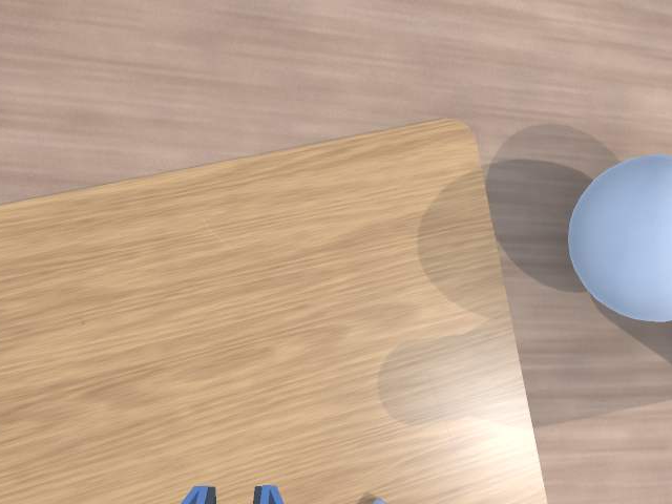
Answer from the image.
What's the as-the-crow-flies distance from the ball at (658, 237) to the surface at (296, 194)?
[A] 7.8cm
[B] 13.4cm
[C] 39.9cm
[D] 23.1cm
B
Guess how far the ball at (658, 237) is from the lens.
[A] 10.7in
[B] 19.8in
A
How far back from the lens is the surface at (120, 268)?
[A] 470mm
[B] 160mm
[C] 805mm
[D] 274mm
D
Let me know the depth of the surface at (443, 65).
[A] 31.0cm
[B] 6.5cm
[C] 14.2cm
A
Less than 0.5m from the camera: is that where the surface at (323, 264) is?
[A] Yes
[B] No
A
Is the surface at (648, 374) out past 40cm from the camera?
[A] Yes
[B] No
B
